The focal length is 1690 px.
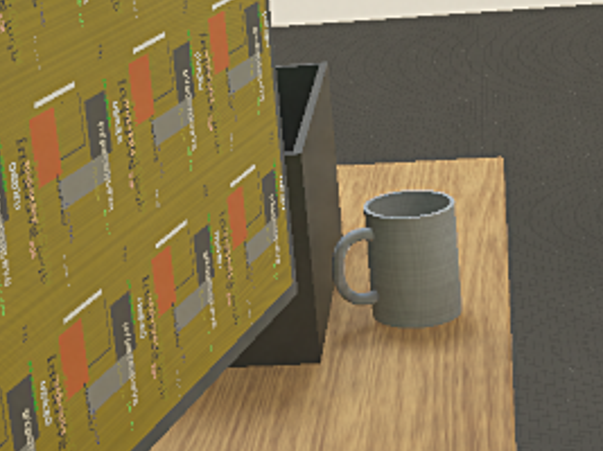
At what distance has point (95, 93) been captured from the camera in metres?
0.888

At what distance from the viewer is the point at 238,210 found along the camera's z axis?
42.45 inches

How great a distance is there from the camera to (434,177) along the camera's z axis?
1.759m

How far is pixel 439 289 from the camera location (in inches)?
53.77

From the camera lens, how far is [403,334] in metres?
1.361

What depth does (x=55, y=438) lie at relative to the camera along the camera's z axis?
2.816ft
